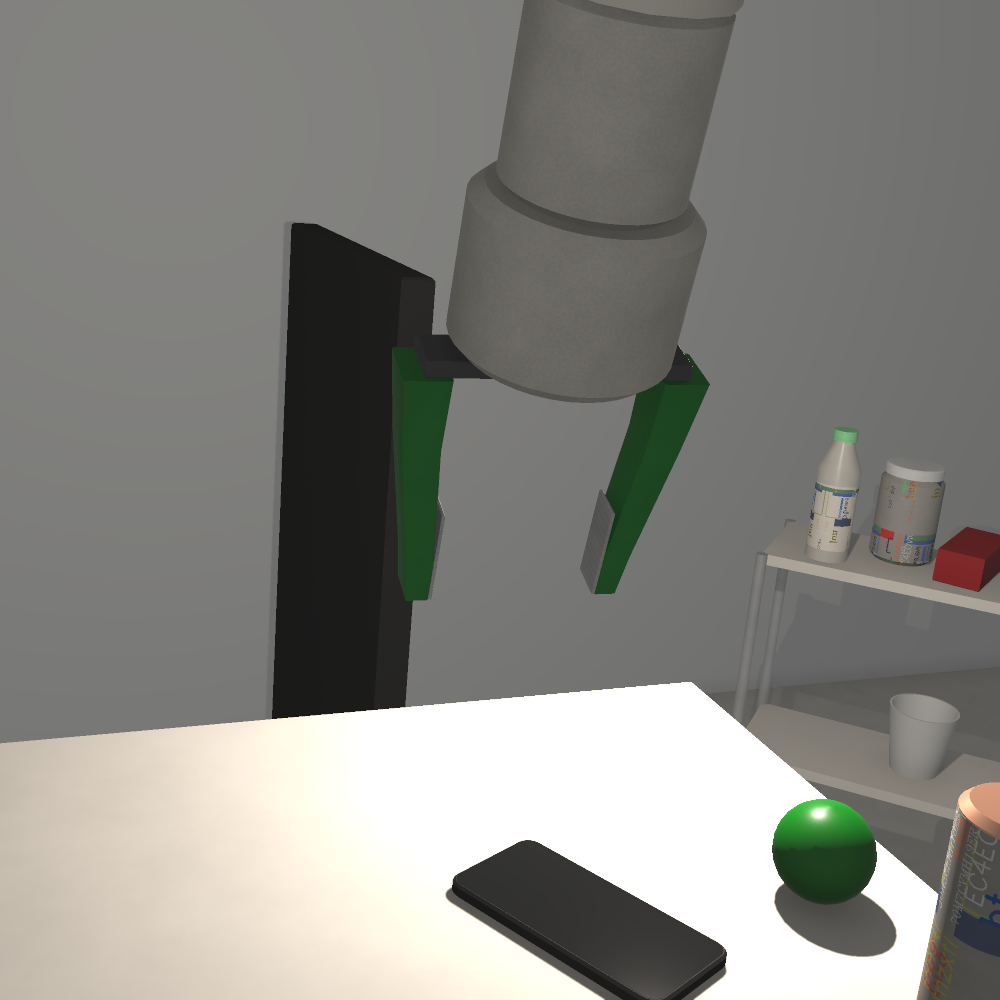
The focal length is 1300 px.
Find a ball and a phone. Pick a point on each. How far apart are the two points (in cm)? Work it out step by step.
Ball: pixel (824, 851), depth: about 69.9 cm
Phone: pixel (590, 923), depth: about 67.6 cm
Difference in the image plane: about 13.1 cm
Depth difference = 69.9 - 67.6 = 2.3 cm
Total distance = sqrt(difference in the image plane^2 + depth difference^2) = sqrt(13.1^2 + 2.3^2) = 13.3 cm
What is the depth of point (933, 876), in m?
2.527
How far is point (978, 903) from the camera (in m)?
0.564
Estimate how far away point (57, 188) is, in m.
2.371
